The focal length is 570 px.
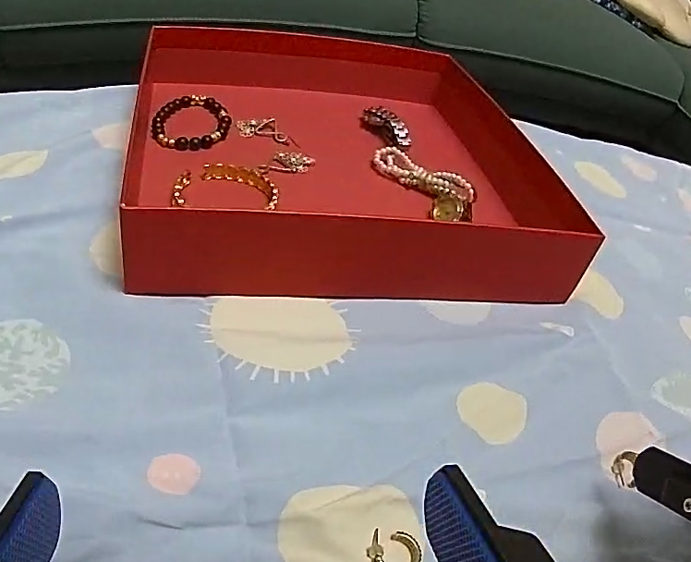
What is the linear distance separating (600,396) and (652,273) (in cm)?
14.9

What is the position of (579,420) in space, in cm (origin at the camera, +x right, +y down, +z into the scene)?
(11.3, 6.2, 25.1)

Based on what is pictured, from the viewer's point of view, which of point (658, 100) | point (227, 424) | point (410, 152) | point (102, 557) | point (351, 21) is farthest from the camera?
point (658, 100)

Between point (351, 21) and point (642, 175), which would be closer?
point (642, 175)

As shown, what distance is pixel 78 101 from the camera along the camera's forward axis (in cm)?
37.0

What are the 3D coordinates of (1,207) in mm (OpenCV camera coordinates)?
(-184, -44, 270)

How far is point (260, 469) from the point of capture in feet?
0.65

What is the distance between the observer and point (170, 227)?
8.84 inches

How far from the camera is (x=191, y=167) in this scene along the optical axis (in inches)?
13.00

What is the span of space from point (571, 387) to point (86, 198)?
27.2 centimetres

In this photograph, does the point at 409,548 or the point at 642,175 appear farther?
the point at 642,175

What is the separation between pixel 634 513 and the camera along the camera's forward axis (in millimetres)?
218

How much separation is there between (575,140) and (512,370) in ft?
1.06

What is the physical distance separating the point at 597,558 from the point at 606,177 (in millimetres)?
351

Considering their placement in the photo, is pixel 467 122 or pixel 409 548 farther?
pixel 467 122

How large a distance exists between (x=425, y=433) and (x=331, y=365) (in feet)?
0.16

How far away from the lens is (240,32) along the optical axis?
0.40 meters

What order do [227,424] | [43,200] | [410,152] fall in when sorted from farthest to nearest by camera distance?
[410,152]
[43,200]
[227,424]

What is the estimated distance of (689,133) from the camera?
1088mm

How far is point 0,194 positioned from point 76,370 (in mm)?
138

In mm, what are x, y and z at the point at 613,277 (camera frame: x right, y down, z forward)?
(177, -5, 347)

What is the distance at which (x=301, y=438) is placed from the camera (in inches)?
8.37

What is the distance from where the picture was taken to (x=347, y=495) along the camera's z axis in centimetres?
19.9
